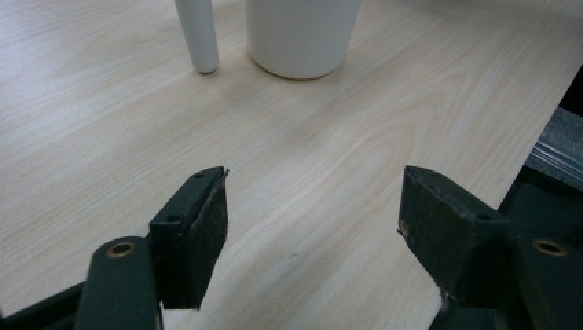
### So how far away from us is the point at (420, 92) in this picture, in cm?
Looks like 20.3 cm.

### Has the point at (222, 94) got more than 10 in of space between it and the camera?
No

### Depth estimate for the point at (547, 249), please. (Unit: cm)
Somewhere near 6.1 cm.

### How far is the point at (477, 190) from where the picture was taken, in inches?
Depth: 6.3 in.

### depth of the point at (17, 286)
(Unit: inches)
4.5 in.

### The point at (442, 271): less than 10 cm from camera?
Yes

